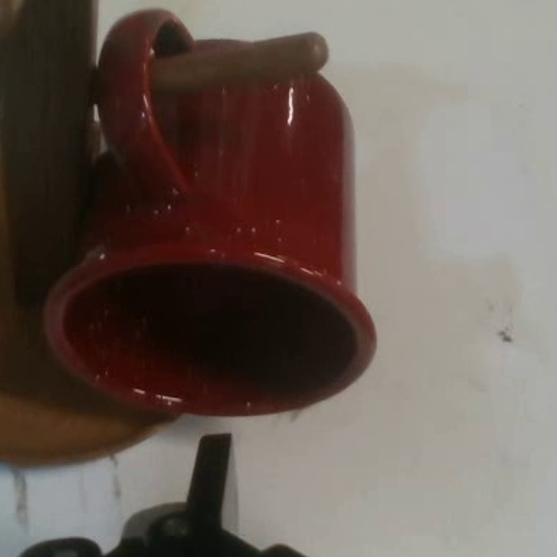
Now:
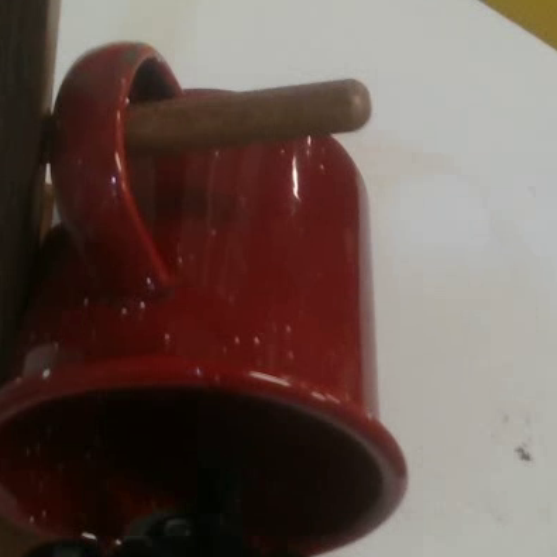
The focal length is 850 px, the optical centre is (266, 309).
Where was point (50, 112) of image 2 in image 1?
[95, 66]
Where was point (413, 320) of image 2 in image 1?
[409, 227]
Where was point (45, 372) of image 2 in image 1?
[102, 256]
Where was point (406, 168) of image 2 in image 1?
[405, 94]
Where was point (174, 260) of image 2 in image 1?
[192, 173]
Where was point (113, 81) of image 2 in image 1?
[140, 40]
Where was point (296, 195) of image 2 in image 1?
[289, 121]
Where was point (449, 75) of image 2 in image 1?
[446, 6]
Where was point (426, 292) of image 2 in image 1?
[421, 203]
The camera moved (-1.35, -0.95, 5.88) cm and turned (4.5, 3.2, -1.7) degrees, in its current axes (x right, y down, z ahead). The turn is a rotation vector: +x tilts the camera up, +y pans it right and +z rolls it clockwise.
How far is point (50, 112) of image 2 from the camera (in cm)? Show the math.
In image 1: (95, 66)
Lens distortion: small
With the camera's turn undone = (95, 66) rotated by (-4.5, -3.2, 1.7) degrees = (55, 129)
Disparity in y = 129 - 112 = 17 px
Pixels from centre = 129 - 309 = -180 px
Depth = (focal length * move down - pixels from centre * move ahead) / disparity = (850 * (-0.95) - (-180) * 5.88) / 17 = (-807.5 - (-1058.4)) / 17 = 250.9 / 17 = 14.8 cm
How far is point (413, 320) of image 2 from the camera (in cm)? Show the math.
In image 1: (409, 227)
Lens distortion: small
With the camera's turn undone = (409, 227) rotated by (-4.5, -3.2, 1.7) degrees = (361, 298)
Disparity in x = 361 - 413 = -52 px
Pixels from centre = 361 - 266 = 95 px
Depth = (focal length * move right - pixels from centre * move ahead) / disparity = (850 * (-1.35) - 95 * 5.88) / (-52) = (-1147.5 - 558.6) / (-52) = -1706.1 / (-52) = 32.8 cm
